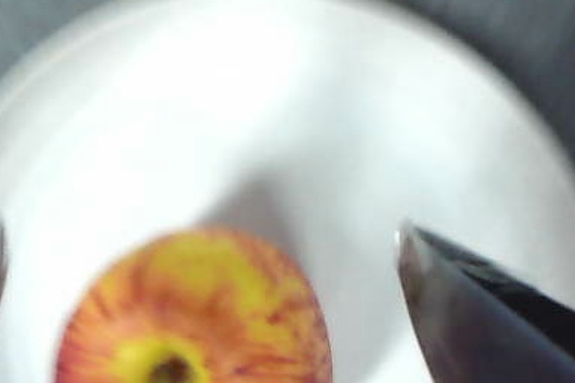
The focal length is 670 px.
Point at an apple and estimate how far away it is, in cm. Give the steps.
Location: (204, 320)
Endpoints: (60, 348), (328, 348)
Apparent size = 328 - 60 = 268 px
True size ~ 6.2 cm
Distance = focal length * true size / apparent size = 670 * 6.2 / 268 = 15.5 cm
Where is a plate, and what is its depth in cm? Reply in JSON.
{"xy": [291, 109], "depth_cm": 21.0}
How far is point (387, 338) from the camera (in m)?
0.207
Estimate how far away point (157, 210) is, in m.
0.218
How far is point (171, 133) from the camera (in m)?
0.217
